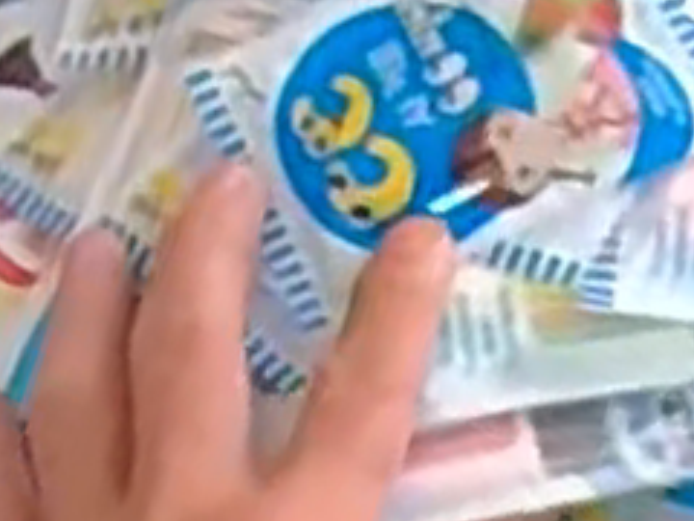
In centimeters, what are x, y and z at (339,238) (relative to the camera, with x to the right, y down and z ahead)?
(-0.1, -0.4, 43.5)

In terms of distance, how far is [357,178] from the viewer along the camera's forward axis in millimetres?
436

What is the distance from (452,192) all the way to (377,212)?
0.64 inches

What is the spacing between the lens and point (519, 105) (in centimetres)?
43.3

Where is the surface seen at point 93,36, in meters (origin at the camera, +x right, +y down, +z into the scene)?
(-0.059, -0.052, 0.493)

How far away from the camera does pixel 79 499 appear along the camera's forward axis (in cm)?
39.6

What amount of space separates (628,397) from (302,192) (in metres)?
0.08

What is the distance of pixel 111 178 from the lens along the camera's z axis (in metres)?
0.47

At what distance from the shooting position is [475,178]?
436mm

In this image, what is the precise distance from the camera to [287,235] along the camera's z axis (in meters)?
0.44

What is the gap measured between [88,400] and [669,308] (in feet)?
0.38

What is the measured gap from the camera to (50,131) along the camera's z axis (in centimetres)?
48.9

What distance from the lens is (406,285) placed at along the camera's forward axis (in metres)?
0.41

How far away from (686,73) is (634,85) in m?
0.01

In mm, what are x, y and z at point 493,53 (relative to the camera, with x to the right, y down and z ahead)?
(31, -43, 440)

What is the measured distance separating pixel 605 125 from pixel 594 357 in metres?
0.05

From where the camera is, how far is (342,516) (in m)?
0.37

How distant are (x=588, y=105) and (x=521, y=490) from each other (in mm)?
84
